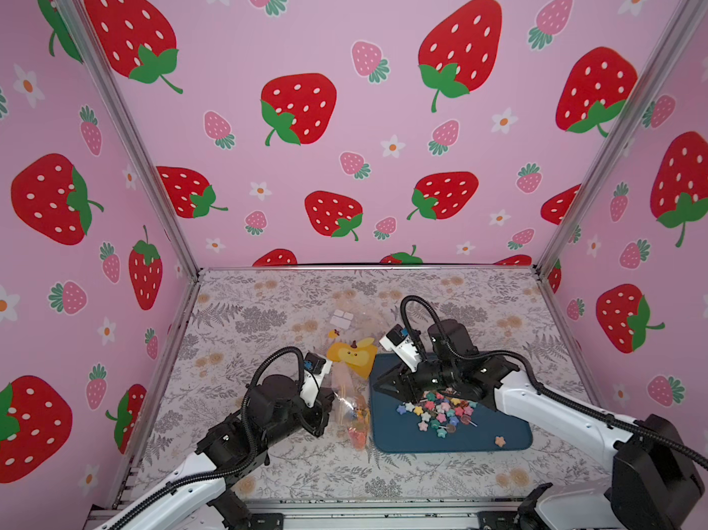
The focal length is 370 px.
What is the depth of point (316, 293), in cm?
118.3
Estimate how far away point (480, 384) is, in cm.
59.8
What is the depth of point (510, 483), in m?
0.819
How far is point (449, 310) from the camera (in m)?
1.143
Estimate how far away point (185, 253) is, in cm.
118.8
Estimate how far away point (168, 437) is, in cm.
88.7
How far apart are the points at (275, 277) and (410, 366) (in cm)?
66.7
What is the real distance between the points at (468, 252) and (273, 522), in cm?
97.7
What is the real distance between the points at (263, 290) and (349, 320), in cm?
31.9
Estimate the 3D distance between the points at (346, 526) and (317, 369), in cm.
37.4
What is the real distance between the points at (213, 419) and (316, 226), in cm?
63.6
